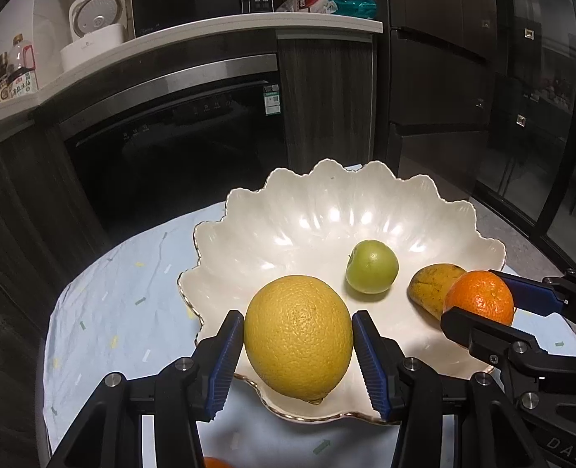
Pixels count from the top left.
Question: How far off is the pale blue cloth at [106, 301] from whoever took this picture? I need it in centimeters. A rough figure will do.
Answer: 25 cm.

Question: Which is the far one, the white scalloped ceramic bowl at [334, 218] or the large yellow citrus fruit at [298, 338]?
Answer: The white scalloped ceramic bowl.

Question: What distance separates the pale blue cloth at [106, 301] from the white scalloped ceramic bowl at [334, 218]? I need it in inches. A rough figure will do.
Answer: 12 in.

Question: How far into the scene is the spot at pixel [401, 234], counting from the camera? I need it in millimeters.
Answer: 277 mm.

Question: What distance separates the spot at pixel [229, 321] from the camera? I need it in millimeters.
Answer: 104 mm.

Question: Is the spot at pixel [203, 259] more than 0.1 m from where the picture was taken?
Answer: Yes.

